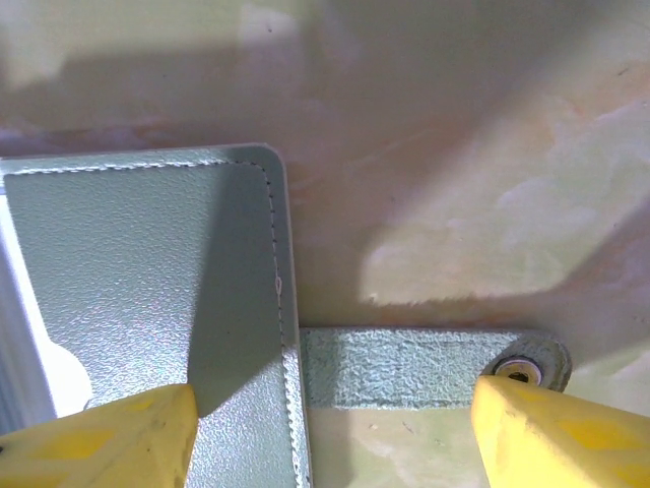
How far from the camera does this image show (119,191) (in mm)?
79

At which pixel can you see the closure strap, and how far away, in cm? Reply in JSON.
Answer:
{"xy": [406, 367], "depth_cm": 9.4}

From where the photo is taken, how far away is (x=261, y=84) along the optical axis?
0.078 metres

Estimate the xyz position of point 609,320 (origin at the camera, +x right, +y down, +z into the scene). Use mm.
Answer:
(63, 17, 88)

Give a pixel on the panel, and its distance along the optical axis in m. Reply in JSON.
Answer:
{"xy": [142, 286], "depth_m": 0.085}

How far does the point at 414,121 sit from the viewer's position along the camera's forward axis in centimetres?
7.8

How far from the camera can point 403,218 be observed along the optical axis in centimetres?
8.4

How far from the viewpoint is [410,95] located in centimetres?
7.7

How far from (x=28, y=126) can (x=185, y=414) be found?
0.071 m

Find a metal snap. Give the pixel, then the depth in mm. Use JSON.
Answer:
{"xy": [523, 369], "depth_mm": 90}

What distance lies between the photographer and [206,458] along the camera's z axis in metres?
0.097

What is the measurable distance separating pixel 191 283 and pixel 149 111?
0.120 ft

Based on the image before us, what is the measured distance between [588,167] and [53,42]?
110 millimetres

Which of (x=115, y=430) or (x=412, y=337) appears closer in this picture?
(x=115, y=430)

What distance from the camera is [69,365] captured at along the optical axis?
0.092 meters

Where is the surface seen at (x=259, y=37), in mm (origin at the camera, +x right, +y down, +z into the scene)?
(-13, -40, 75)

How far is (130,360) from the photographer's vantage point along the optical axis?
9.0 cm

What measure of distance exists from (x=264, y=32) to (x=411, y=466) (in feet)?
0.354
